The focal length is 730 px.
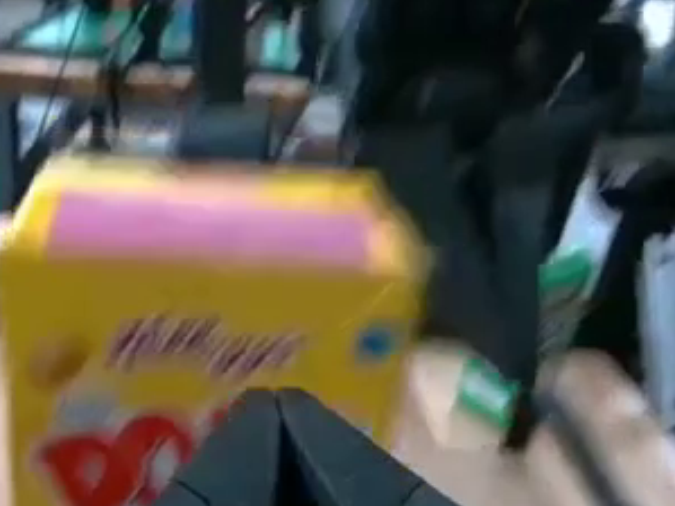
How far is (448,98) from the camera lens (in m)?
0.243

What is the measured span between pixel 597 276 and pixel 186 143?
51.4 centimetres

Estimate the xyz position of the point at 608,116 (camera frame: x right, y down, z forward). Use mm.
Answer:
(84, -43, 251)

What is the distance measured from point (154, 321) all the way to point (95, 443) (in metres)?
0.033

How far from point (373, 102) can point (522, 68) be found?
47 millimetres

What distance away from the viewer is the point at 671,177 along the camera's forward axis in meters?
0.277

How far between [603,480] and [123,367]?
0.455 meters

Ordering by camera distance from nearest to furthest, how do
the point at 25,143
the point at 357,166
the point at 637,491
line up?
the point at 357,166 → the point at 637,491 → the point at 25,143

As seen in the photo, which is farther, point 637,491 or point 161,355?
point 637,491

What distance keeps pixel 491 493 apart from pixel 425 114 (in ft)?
1.066

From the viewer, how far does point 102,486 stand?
6.11 inches

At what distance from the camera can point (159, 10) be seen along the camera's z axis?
177.3 cm

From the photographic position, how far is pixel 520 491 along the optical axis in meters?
0.492

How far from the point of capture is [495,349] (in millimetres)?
201

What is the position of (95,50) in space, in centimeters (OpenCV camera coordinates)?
(-59.4, -49.8, 175.5)

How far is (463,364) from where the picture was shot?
0.634 meters

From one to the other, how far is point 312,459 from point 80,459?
93 mm

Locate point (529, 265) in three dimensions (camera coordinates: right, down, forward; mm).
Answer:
(52, 4, 214)

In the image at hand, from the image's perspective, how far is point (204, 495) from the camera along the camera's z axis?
6.8 cm

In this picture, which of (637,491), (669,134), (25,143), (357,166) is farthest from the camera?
(25,143)

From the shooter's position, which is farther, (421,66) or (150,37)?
(150,37)

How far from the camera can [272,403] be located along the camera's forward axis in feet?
0.320

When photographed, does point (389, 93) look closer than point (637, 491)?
Yes
